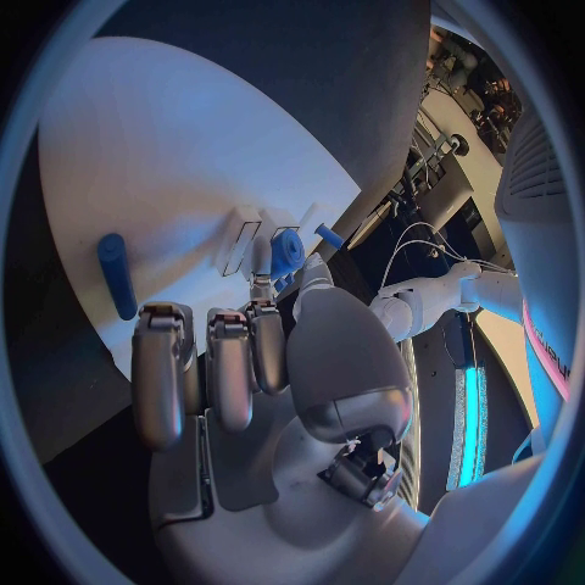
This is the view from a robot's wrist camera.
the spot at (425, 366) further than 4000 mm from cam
Nope.

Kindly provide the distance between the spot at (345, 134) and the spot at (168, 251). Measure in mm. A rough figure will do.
173

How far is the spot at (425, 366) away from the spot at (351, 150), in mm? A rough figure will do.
2738

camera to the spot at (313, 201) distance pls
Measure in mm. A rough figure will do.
188

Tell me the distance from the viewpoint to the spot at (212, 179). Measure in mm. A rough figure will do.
79

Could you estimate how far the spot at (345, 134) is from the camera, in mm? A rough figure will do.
127

